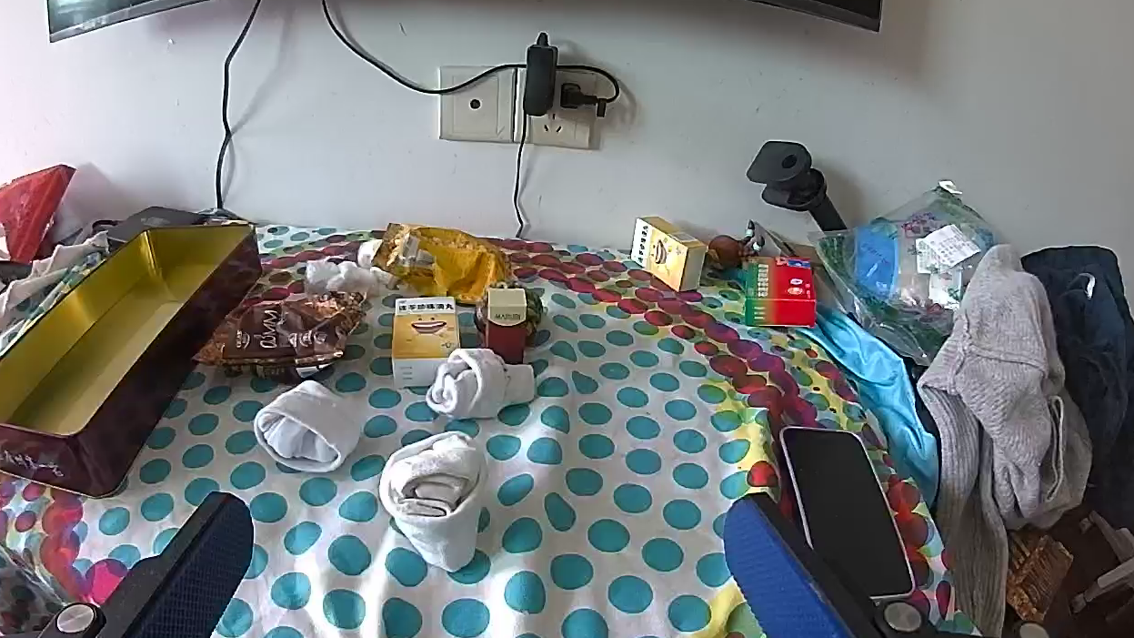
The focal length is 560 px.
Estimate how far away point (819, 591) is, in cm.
6.9
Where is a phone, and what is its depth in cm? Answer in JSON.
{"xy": [846, 505], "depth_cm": 29.8}
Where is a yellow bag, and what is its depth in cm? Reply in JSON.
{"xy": [441, 255], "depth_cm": 52.8}
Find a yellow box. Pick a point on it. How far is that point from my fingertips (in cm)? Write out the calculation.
Where the fingertips would meet: pixel (493, 489), depth ≈ 12.9 cm
Yellow box: pixel (425, 337), depth ≈ 42.6 cm
Ahead = object depth - fingertip depth = 42.6 - 12.9 = 29.7 cm
Right of the fingertips ≈ -5.0 cm
Down from the fingertips ≈ -3.5 cm
Distance = sqrt(ahead^2 + right^2 + down^2) = sqrt(29.7^2 + (-5.0)^2 + (-3.5)^2) = 30.3 cm
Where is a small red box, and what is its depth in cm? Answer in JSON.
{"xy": [503, 337], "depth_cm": 41.5}
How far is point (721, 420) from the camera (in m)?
0.390
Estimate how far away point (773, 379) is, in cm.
42.0
